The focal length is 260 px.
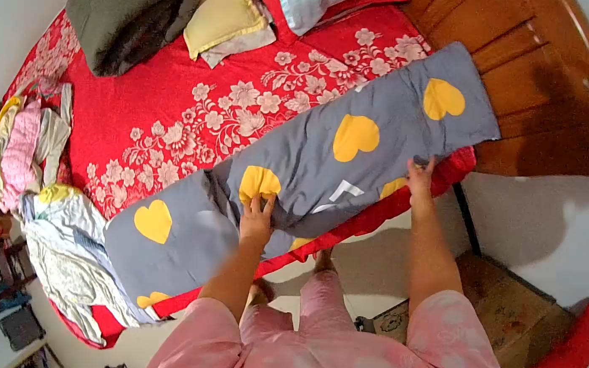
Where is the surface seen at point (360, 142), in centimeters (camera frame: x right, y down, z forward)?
(16.7, -10.4, 63.1)

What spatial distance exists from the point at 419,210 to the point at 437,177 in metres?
0.249

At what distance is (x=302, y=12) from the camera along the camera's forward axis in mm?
603

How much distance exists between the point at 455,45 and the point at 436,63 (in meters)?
0.082

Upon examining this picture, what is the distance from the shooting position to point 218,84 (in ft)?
2.540

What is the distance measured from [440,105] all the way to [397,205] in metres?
0.329

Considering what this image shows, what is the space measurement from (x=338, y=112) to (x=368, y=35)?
31.7cm

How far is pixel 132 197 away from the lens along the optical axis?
2.759 ft

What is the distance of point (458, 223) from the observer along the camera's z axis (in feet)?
4.295

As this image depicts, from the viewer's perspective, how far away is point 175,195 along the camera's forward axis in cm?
65.8

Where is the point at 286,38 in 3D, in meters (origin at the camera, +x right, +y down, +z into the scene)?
(-0.027, -0.455, 0.716)

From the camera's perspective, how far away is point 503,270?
849 millimetres

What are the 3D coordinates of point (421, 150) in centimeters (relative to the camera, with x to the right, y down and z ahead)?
(34.9, -9.4, 64.9)

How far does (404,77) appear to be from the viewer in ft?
2.076

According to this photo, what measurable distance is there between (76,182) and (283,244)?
0.987 meters

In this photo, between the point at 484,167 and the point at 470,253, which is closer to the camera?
the point at 484,167

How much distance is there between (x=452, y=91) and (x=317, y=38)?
1.443 ft

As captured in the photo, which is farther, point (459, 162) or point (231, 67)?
point (231, 67)

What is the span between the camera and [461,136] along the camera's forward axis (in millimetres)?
617

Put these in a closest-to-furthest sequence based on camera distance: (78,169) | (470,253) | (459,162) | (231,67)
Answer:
1. (459,162)
2. (231,67)
3. (78,169)
4. (470,253)

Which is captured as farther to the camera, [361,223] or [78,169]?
[78,169]

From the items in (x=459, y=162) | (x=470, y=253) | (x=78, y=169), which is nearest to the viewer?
(x=459, y=162)

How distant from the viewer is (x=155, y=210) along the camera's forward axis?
655 millimetres
